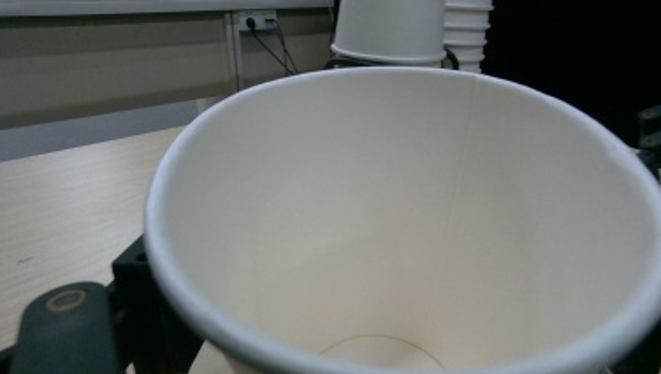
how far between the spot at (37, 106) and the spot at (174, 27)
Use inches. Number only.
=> 21.1
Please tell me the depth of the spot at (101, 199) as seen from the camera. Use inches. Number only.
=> 13.8
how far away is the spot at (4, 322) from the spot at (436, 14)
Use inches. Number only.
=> 13.1
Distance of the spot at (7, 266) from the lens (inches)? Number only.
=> 10.8
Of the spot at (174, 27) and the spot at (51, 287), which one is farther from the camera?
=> spot at (174, 27)
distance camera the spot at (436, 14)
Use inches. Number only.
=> 10.2
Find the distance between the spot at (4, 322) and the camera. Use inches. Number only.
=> 9.2
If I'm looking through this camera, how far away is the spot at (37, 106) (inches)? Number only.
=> 52.2
